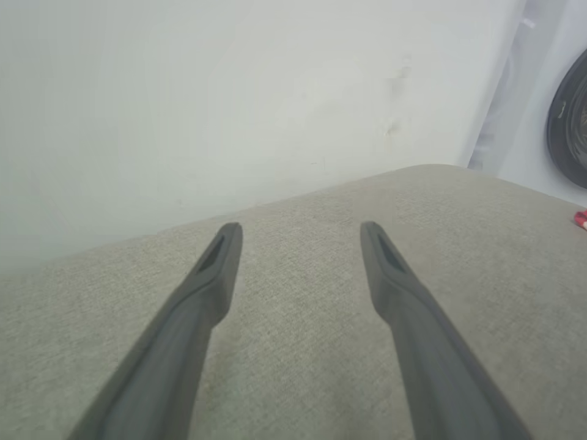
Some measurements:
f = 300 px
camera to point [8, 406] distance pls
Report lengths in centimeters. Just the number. 12.8
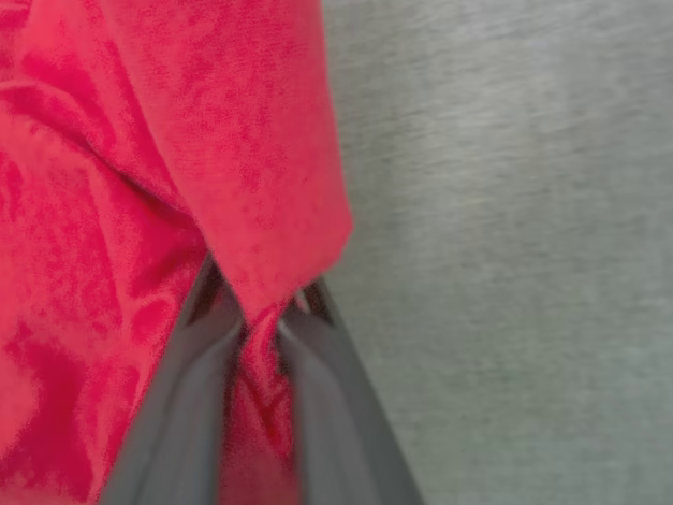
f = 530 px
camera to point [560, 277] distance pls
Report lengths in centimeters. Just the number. 13.0
